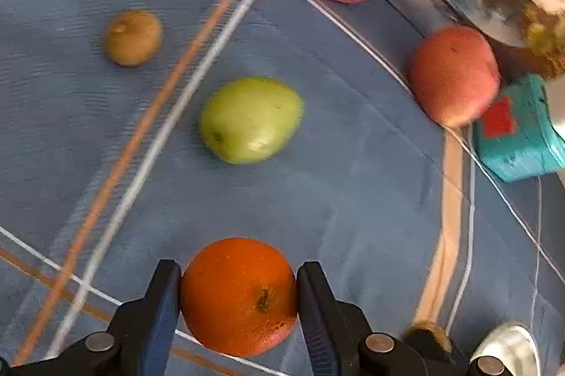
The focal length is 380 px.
To reach the green pear-like fruit near <249, 119> in this image, which way should the orange near <238, 300> go vertically?
A) down
B) up

B

Is the green pear-like fruit near <249, 119> farther from the camera than the orange near <238, 300>? Choose farther if so, closer if not.
A) farther
B) closer

A

Is the green pear-like fruit near <249, 119> over 8 cm wide?
A) Yes
B) No

B

